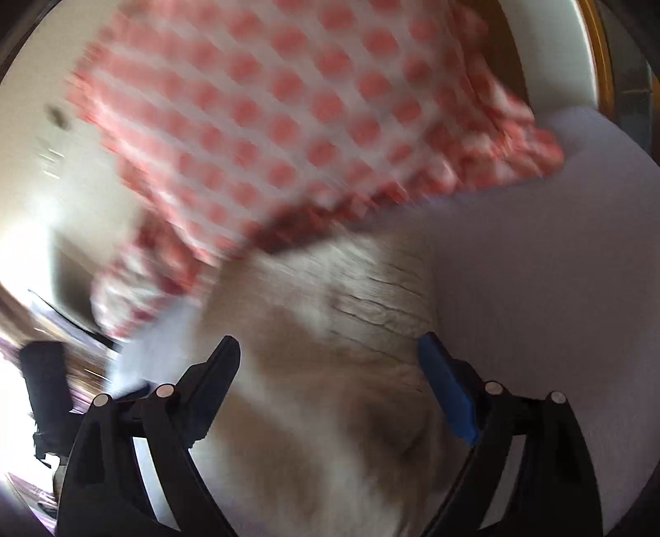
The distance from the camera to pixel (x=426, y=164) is 23 cm.
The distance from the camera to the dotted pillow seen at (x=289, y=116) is 20 cm.
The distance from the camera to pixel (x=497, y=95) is 19 cm.
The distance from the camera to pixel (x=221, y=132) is 20 cm.
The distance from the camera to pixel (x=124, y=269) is 37 cm.
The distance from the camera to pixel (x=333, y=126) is 20 cm.
